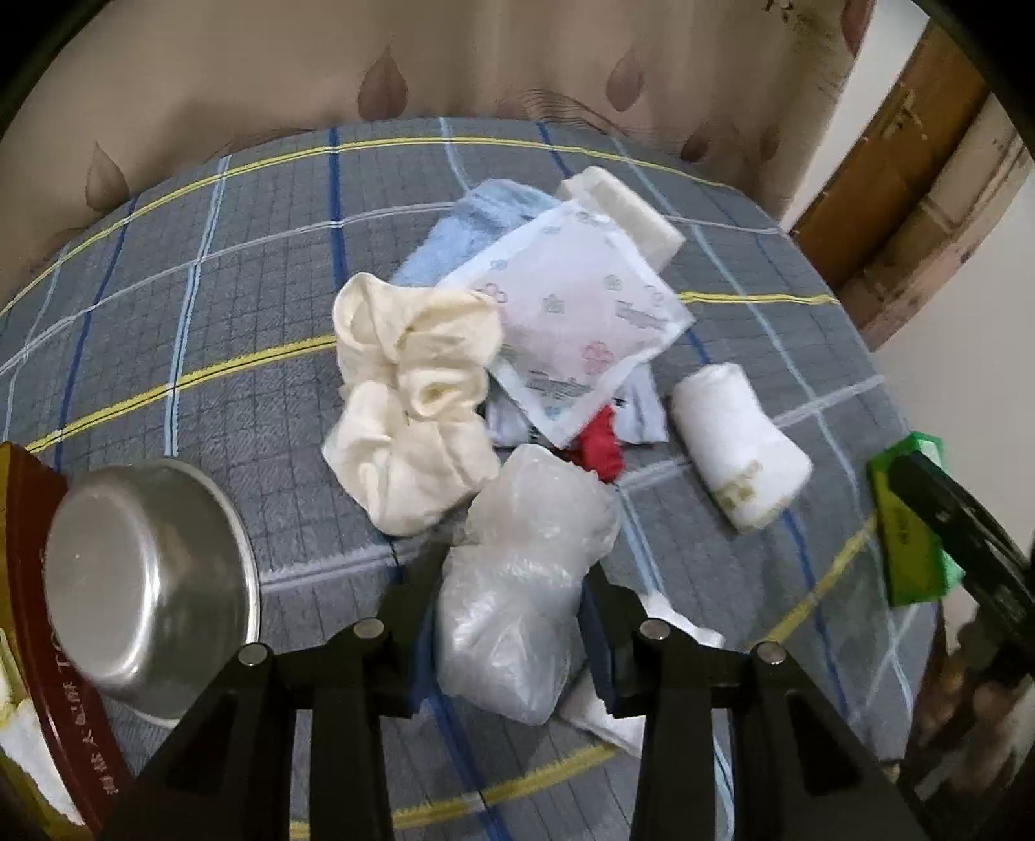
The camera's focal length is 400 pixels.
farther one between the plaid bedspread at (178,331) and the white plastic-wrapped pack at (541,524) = the plaid bedspread
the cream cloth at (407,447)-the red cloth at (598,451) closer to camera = the cream cloth
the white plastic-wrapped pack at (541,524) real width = 3.5 centimetres
